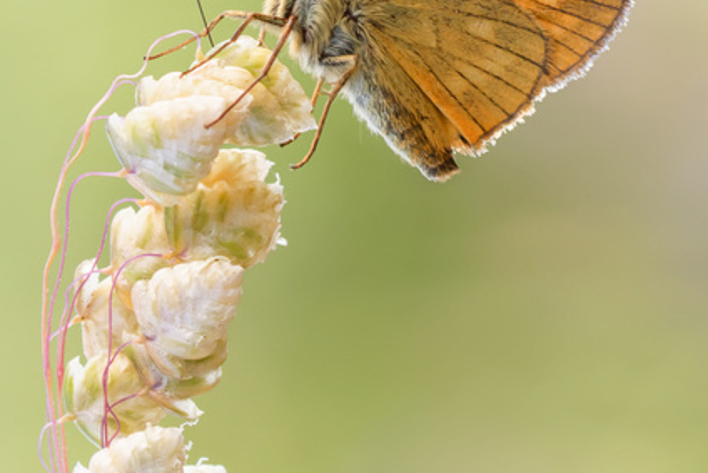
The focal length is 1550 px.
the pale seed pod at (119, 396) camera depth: 73 millimetres
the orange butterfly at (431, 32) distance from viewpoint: 82 millimetres
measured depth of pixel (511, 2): 81 millimetres
